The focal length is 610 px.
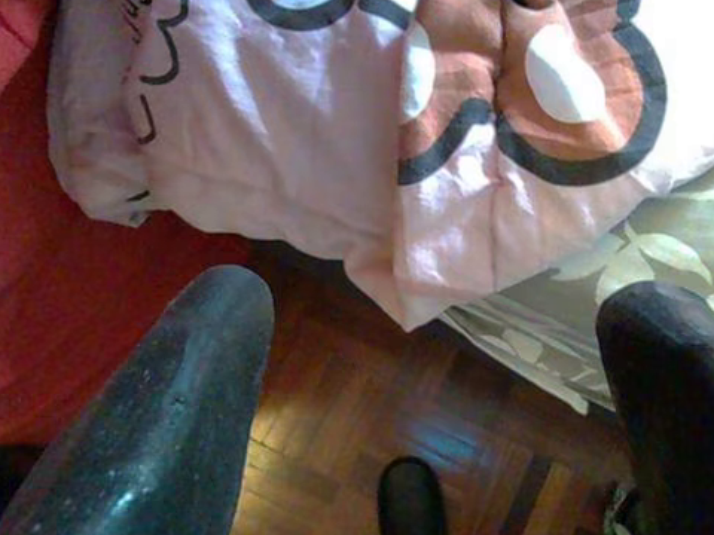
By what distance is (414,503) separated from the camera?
65.6cm

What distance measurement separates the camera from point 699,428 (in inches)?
2.70

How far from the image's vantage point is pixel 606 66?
236 mm

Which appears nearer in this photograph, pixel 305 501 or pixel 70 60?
pixel 70 60

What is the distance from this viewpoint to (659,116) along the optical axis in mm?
232

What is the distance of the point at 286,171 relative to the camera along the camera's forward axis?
308 mm

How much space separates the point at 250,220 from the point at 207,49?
95mm

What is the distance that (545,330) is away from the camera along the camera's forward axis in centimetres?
37.7

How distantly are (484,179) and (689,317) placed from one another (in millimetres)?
174

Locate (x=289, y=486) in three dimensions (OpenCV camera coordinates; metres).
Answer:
(-0.078, 0.252, 0.690)

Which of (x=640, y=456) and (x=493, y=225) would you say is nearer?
(x=640, y=456)

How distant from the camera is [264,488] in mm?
691

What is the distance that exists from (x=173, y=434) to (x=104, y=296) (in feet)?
1.657

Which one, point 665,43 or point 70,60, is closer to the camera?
point 665,43

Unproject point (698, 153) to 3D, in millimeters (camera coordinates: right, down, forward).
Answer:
(139, -46, 236)

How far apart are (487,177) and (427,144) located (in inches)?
1.11

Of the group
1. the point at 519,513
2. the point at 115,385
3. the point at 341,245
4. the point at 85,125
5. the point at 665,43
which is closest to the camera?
the point at 115,385

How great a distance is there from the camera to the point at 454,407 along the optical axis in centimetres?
69.7

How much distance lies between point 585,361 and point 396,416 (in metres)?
0.338

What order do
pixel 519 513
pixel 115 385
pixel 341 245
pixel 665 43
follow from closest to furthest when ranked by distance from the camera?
pixel 115 385, pixel 665 43, pixel 341 245, pixel 519 513

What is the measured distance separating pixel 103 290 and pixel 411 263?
0.346 m

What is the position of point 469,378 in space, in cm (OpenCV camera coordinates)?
(13.2, 13.1, 70.1)

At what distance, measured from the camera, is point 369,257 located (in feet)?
1.076
